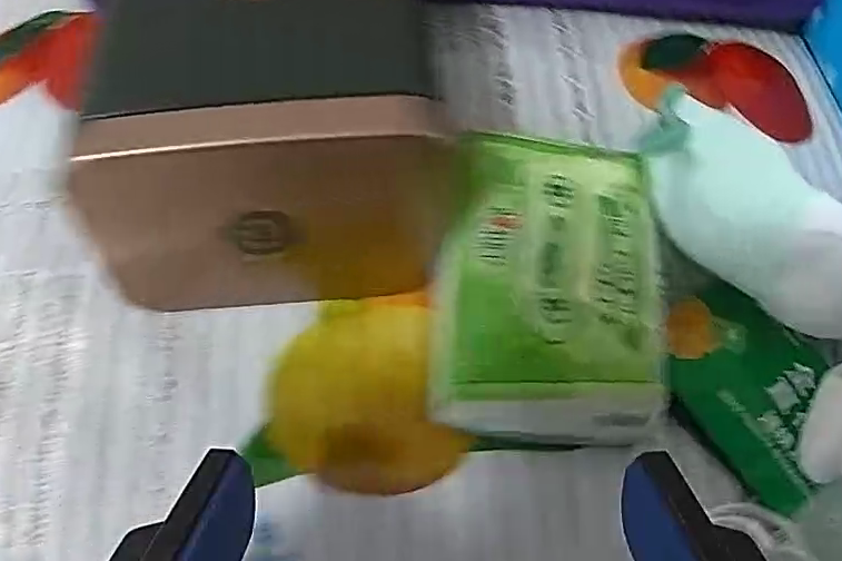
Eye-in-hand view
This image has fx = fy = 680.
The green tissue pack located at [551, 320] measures 5cm across.
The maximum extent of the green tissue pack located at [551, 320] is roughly 7cm.
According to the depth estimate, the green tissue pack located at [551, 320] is 15cm from the camera.
